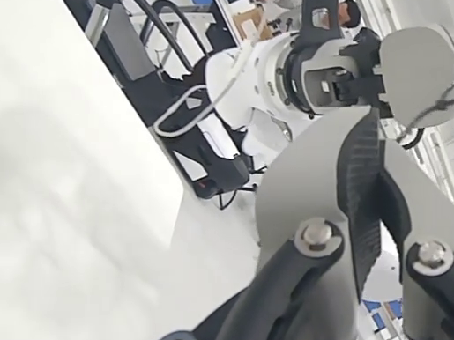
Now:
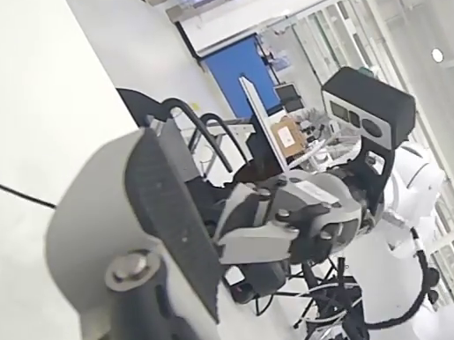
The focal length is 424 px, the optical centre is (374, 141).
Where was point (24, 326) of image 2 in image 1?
out of view
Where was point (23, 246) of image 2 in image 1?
out of view
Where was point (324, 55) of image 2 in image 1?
out of view
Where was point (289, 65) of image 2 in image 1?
out of view
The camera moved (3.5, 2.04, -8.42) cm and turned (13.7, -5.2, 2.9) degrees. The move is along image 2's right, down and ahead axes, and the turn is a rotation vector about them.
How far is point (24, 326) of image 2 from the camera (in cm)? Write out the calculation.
In image 1: out of view, so can't triangulate
Estimated depth ~ 28.0 cm
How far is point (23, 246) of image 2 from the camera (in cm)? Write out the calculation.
In image 1: out of view, so can't triangulate
Estimated depth ~ 31.8 cm
